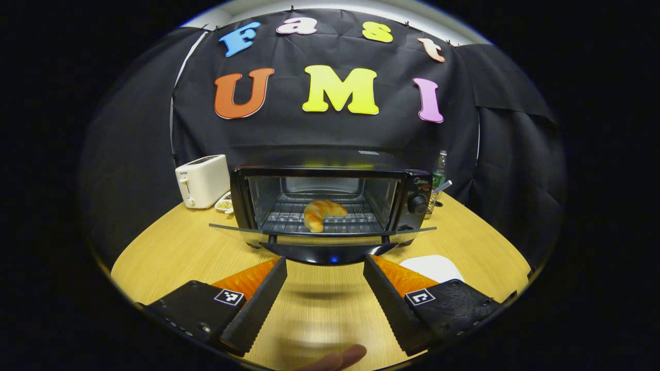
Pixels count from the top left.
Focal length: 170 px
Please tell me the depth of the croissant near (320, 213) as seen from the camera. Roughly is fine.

0.30 m

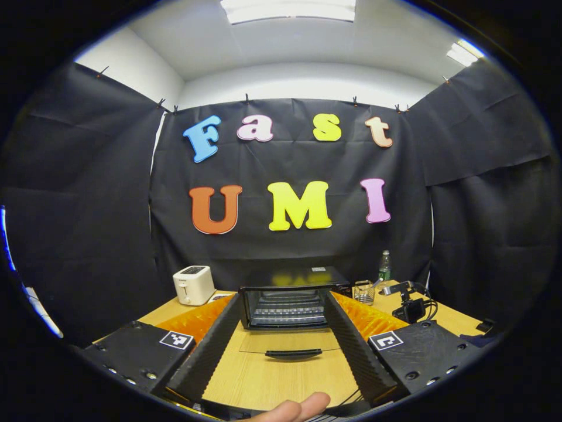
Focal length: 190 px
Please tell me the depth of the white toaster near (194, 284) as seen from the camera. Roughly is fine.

0.58 m

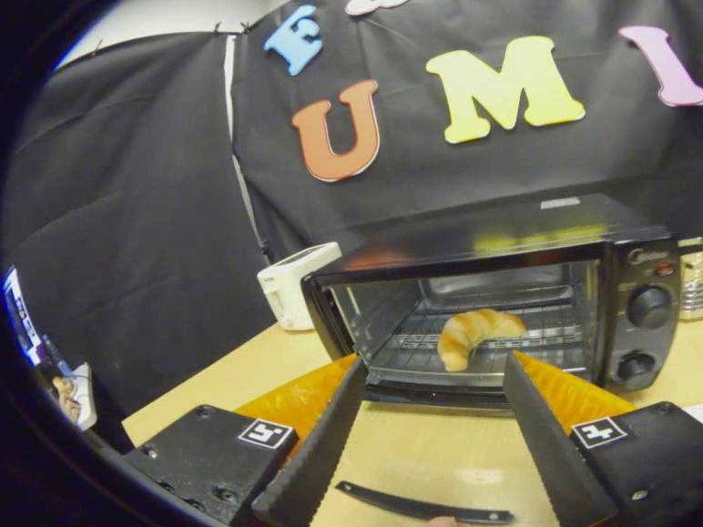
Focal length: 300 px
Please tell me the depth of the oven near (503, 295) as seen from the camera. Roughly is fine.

0.41 m

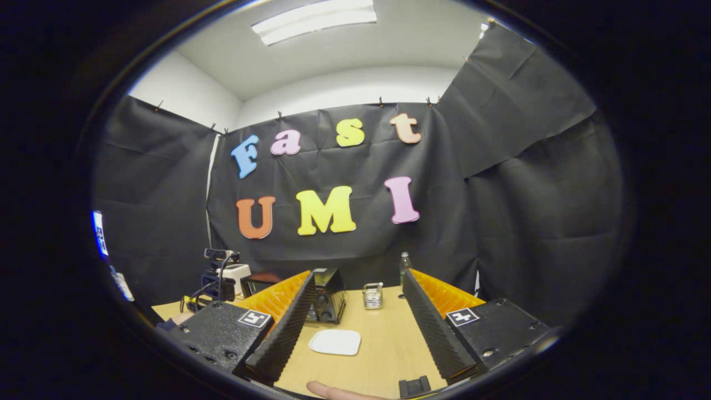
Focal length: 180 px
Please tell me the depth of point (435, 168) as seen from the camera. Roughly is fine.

1.05 m

